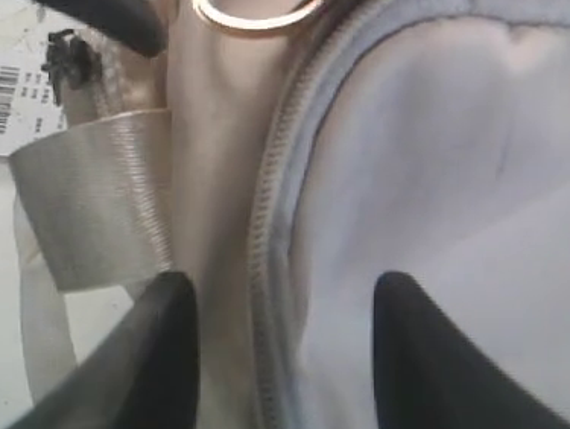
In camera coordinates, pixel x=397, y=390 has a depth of 10.2 cm.
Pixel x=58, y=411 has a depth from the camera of 8.1 cm.
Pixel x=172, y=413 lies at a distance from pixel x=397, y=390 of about 2.9 cm.
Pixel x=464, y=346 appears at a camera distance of 9.3 cm.
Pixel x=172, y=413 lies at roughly 9.9 cm from the camera.
